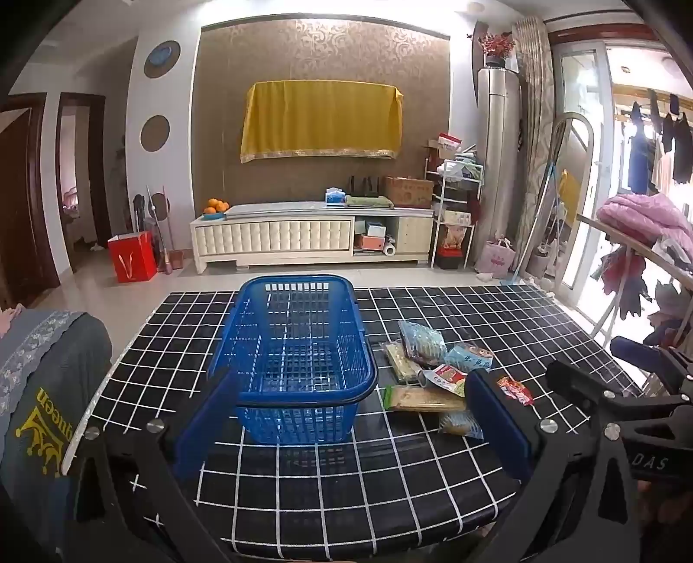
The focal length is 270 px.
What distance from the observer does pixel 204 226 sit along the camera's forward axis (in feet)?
5.270

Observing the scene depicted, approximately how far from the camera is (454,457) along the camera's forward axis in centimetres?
28.6

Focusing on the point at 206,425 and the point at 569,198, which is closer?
the point at 206,425

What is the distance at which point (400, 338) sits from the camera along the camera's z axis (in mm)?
523

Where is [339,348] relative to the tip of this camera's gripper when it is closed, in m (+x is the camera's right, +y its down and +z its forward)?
(-0.019, 0.067, 0.325)

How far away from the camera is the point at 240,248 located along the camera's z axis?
68.15 inches

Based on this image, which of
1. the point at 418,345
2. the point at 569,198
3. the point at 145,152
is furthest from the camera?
the point at 569,198

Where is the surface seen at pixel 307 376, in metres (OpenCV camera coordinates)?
(-0.072, 0.143, 0.423)

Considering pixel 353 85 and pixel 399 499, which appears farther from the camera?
pixel 353 85

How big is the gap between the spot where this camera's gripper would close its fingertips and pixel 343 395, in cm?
12.5

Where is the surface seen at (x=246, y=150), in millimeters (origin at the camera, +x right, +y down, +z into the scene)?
(-760, -1020, 1633)

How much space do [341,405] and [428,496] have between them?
0.174 m

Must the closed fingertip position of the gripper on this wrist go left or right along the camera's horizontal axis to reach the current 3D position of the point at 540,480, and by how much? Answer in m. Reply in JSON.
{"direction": "right", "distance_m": 0.048}

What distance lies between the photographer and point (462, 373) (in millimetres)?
405

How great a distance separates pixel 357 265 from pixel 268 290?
1.519 meters

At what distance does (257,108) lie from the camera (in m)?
1.512

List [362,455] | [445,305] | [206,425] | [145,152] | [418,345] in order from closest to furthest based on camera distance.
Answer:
1. [206,425]
2. [362,455]
3. [418,345]
4. [445,305]
5. [145,152]

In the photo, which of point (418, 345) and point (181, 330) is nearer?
point (418, 345)

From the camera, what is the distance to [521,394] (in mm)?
372

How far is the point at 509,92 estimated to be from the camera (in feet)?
4.454

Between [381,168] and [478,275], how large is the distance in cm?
112.8

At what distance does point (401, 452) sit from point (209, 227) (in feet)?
5.921

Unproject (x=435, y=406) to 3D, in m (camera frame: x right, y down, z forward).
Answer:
(0.120, 0.163, 0.335)

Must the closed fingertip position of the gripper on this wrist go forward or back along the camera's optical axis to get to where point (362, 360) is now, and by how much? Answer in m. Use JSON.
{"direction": "forward", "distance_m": 0.166}

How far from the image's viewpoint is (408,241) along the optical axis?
6.310 feet

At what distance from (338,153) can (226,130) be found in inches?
36.16

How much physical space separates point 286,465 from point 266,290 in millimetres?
294
